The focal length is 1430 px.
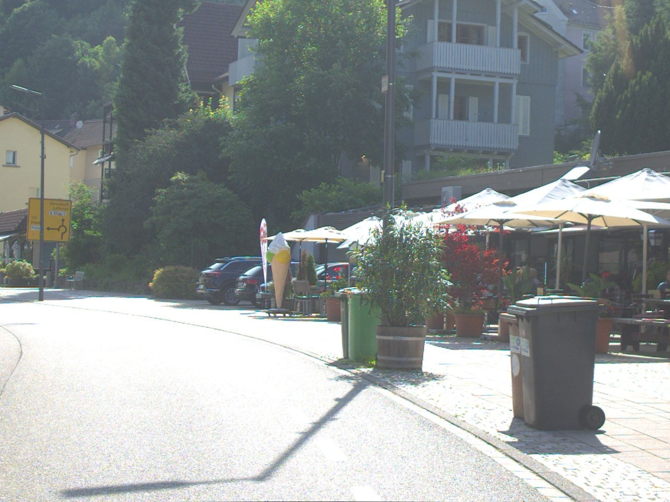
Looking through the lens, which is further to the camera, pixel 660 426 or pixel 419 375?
pixel 419 375

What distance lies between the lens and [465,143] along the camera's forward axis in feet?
197

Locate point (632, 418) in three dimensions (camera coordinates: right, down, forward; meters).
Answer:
(2.57, 1.44, 12.44)

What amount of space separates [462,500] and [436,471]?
918mm

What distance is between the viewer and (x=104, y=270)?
6570cm

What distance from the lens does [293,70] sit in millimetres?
57528

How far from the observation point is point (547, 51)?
208 ft

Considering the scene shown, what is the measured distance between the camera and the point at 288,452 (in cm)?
1033

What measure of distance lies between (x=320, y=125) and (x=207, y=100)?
1325cm

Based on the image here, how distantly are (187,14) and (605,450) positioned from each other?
2400 inches

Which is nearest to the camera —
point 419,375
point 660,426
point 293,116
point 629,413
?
point 660,426

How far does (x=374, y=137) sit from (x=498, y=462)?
46840mm

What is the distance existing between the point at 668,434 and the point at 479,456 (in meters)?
2.07

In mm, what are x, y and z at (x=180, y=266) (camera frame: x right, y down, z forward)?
(-5535, 544, 51369)

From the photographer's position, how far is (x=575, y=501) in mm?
8544

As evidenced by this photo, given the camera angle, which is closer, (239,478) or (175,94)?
(239,478)

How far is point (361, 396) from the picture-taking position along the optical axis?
14.2 m

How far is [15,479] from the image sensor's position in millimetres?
9009

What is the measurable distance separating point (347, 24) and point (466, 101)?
269 inches

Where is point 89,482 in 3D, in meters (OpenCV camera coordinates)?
(-1.54, 1.44, 8.97)

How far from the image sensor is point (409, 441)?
35.9ft

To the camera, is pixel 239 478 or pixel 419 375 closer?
pixel 239 478

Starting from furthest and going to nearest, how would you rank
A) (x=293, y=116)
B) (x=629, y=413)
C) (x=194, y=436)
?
(x=293, y=116) > (x=629, y=413) > (x=194, y=436)
